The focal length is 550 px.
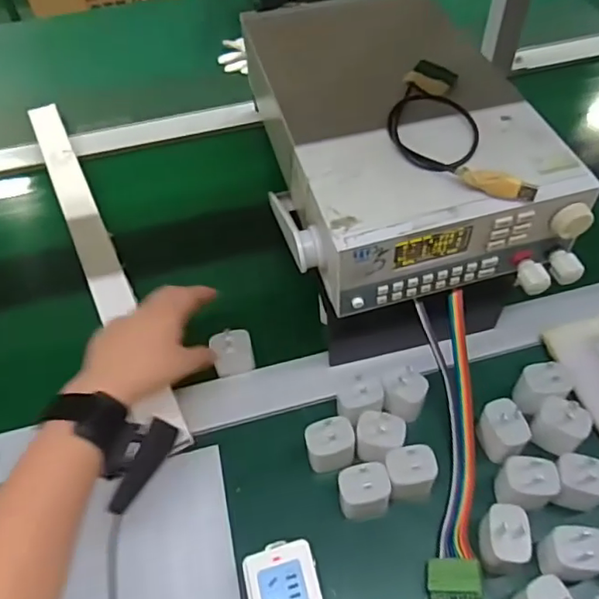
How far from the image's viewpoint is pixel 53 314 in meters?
1.276

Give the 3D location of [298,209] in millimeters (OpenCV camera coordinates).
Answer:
(0, -88, 527)

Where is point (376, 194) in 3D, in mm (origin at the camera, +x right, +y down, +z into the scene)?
(59, -81, 415)

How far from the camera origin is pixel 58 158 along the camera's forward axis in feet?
2.438

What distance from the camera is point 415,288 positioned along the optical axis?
1.475ft

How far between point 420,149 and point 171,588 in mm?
405

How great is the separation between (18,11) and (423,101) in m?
2.108

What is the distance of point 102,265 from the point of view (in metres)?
0.637

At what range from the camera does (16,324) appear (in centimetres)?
122.6

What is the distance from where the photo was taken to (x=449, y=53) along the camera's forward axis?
1.645 feet

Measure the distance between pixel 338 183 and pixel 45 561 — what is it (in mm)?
317

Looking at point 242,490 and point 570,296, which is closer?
point 242,490

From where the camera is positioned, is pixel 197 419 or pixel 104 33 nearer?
pixel 197 419

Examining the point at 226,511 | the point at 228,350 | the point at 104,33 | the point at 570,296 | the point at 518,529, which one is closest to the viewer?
the point at 518,529

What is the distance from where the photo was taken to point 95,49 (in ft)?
2.926

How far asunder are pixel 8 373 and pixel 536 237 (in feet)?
3.769

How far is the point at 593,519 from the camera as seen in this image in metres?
0.462

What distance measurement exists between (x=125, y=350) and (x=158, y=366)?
3.4 centimetres

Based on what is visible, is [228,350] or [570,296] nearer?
[228,350]

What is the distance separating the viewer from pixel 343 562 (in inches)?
18.33

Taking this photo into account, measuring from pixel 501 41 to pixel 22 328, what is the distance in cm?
111.1

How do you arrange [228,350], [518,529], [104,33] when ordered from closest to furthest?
[518,529]
[228,350]
[104,33]

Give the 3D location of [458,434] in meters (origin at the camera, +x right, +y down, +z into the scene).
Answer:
(0.142, 0.120, 0.497)
